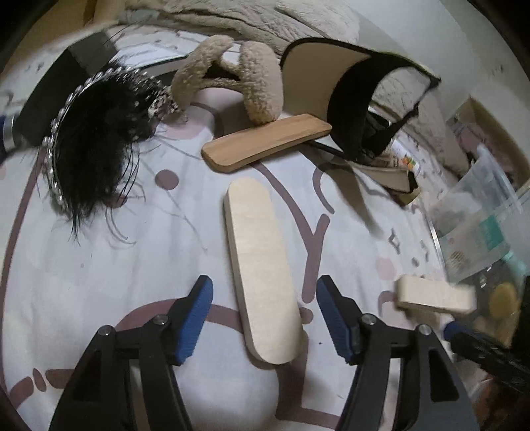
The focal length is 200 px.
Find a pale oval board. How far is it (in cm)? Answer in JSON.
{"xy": [265, 292], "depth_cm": 11.9}
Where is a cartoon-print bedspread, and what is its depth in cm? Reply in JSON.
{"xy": [140, 255], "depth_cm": 10.8}
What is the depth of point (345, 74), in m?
0.203
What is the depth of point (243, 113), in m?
0.237
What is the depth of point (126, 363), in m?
0.058
